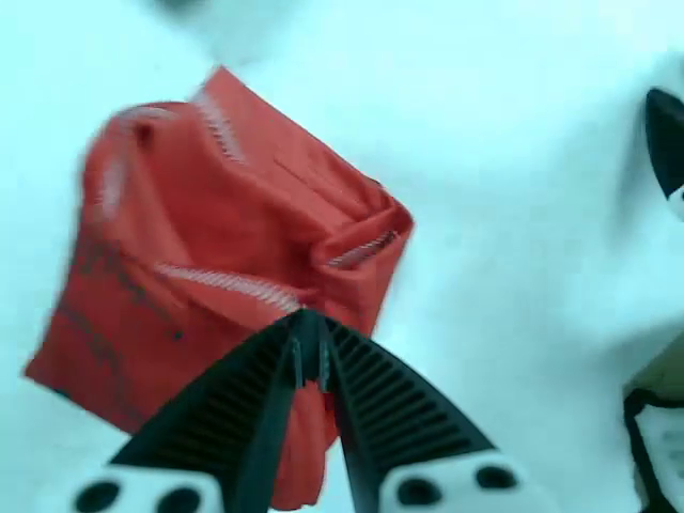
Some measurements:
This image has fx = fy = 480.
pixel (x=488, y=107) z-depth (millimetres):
191
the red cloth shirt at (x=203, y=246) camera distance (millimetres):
187
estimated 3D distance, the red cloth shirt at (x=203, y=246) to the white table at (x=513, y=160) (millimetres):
128
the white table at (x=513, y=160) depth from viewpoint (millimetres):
197
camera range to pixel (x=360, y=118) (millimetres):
194
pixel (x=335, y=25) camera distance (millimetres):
184
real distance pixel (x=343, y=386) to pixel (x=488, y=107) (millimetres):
136
